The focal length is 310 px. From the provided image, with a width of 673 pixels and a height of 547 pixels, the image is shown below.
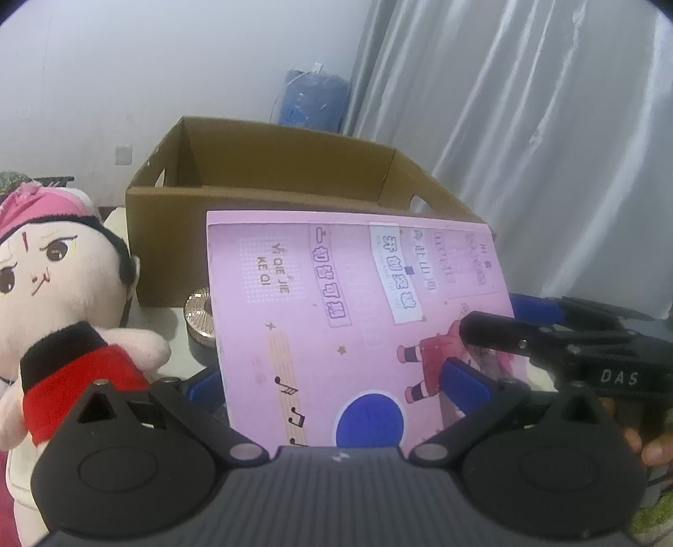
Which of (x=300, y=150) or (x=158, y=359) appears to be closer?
(x=158, y=359)

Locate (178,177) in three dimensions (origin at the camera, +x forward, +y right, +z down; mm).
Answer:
(391, -238, -158)

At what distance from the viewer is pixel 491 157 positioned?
0.553 metres

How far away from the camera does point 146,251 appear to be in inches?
7.74

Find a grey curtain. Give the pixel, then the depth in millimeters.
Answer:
(547, 126), 432 millimeters

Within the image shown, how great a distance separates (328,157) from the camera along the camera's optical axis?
1.469ft

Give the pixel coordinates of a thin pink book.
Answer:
(336, 316)

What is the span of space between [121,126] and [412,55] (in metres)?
1.129

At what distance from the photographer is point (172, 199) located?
0.587 feet

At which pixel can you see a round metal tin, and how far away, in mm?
[200,319], 193 mm

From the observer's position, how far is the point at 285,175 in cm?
44.6

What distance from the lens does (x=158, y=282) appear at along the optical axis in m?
0.218

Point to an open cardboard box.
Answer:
(263, 198)

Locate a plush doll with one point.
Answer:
[63, 294]

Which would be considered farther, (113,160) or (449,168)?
(113,160)

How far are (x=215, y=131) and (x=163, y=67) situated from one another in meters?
0.919

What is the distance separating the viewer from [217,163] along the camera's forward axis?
1.312 ft

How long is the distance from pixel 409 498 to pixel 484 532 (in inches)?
0.61

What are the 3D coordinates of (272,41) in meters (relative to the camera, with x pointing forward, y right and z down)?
(0.874, -0.260, -0.909)

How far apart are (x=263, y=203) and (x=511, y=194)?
0.517 m

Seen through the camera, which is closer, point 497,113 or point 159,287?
point 159,287

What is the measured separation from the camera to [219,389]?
0.112m
